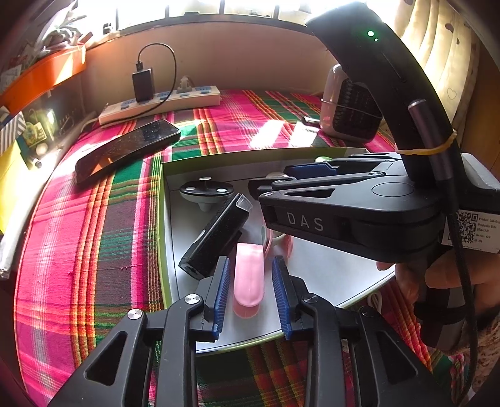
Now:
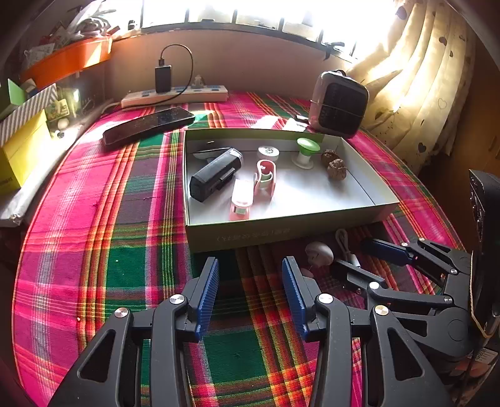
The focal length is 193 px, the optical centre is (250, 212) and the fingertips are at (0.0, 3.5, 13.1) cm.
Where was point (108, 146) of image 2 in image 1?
[80, 185]
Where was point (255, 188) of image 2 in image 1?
[265, 252]
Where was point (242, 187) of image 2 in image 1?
[248, 268]
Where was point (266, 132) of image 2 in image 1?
[271, 152]
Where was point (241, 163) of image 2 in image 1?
[248, 216]
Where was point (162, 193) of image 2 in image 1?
[142, 259]
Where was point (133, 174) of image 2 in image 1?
[107, 228]
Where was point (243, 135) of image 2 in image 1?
[243, 159]
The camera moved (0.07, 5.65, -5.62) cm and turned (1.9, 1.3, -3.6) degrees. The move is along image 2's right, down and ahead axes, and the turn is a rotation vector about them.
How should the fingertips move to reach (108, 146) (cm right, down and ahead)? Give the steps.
Same point in image 1: (80, 185)
Lens distortion: too large to triangulate
Depth by eye ≈ 21.8 cm
Right of the camera ≈ -21.0 cm
Down from the camera ≈ -9.8 cm
Offset = (right, down, depth) − fingertips = (-21.0, -9.8, 21.8) − (0.0, 3.5, 13.1) = (-21.0, -13.3, 8.7) cm
Between the fingers? no
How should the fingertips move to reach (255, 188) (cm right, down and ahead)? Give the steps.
Same point in image 1: (265, 252)
Lens distortion: small
Corrected for the turn = (265, 252) rotated by (-1.9, -1.3, 3.6) degrees = (258, 259)
Parallax in y = 259 − 188 = 71 px
Pixels from centre = 259 − 212 = 47 px
Depth = (focal length × move down − pixels from centre × move ahead) / parallax = (193 × 5.65 − 47 × (-5.62)) / 71 = (1090.45 − (-264.14)) / 71 = 1354.59 / 71 = 19.1 cm
Right of the camera = (x − centre x) × depth / focal length = (255 − 250) × 19.1 / 193 = 0.5 cm
Down from the camera = (y − centre y) × depth / focal length = (188 − 212) × 19.1 / 193 = -2.4 cm
Offset = (right, down, depth) − fingertips = (0.5, -2.4, 19.1) − (0.0, 3.5, 13.1) = (0.5, -5.9, 6.0) cm
Between the fingers? no
